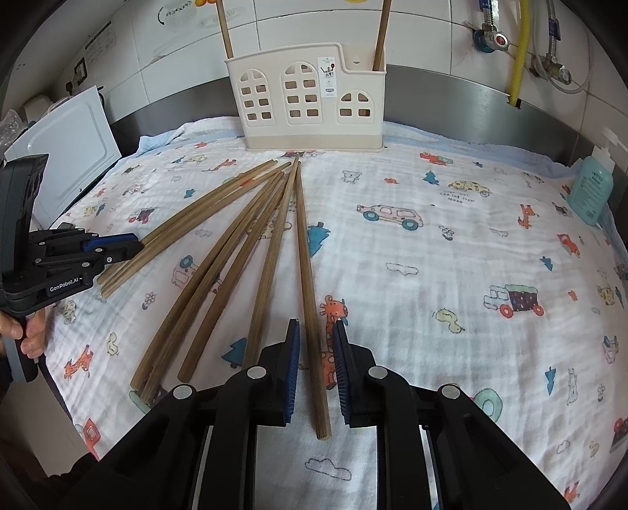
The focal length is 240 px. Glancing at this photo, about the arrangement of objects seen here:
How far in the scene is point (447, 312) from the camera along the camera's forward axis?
12.9cm

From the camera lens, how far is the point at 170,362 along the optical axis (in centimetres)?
12.1

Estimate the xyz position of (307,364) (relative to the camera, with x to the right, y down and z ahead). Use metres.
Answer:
(-0.003, 0.051, 0.120)

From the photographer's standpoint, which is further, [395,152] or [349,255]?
[395,152]

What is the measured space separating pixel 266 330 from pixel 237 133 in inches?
14.88

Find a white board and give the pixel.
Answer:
(66, 156)

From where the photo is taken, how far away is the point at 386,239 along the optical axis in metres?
0.172

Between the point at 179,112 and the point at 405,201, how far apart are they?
509 millimetres

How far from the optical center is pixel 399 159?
0.257 m

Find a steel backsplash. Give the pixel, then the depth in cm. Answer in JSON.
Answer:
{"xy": [451, 93], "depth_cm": 26.5}

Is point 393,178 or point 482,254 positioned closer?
point 482,254

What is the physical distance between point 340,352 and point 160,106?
616mm

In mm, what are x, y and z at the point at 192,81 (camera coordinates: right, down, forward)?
(-259, -397, 353)

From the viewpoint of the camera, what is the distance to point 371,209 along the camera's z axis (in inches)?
7.76

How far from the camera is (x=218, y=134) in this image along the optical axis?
382 mm

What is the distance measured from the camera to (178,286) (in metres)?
0.159

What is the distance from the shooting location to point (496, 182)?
0.222m

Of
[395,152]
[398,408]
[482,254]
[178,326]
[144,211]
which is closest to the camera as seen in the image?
[398,408]

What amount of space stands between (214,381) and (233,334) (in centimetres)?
3.1
